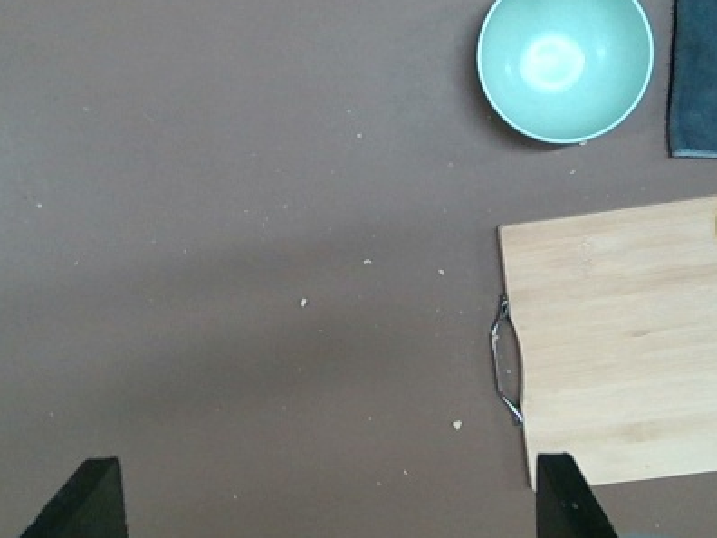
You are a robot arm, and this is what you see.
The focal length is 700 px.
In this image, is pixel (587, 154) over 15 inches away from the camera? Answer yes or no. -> Yes
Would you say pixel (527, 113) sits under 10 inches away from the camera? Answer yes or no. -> No
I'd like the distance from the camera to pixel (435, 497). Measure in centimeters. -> The camera is 63.8 centimeters from pixel (435, 497).
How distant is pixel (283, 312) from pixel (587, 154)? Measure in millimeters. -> It's about 292 millimeters.
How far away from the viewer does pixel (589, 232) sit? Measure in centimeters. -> The camera is 58.0 centimeters from pixel (589, 232).
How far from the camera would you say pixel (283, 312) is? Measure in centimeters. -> It's about 61.7 centimeters away.
